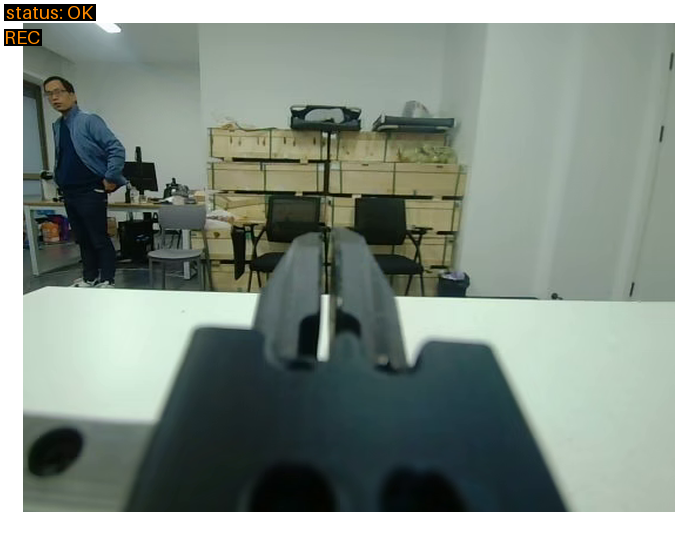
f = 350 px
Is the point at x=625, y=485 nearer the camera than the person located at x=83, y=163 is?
yes
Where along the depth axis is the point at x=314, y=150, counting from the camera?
9.0 ft
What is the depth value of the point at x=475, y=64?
8.2 ft
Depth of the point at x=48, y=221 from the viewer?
11.6 ft
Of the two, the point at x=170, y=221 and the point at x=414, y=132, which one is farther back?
the point at x=414, y=132
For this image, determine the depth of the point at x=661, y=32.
7.7 ft
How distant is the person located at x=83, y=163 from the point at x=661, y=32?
13.0 ft
